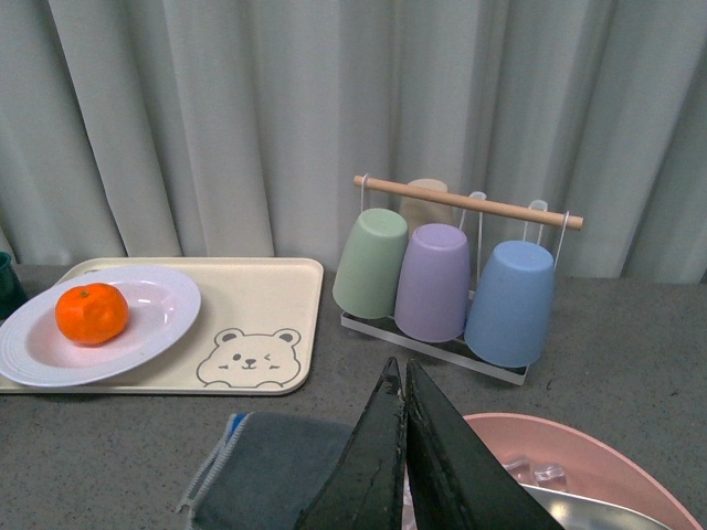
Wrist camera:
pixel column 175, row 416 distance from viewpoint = 448mm
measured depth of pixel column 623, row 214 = 624mm
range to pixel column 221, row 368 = 503mm
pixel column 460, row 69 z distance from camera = 525mm
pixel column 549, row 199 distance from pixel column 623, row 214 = 114mm
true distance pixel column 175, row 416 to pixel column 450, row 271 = 314mm
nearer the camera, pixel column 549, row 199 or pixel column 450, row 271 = pixel column 450, row 271
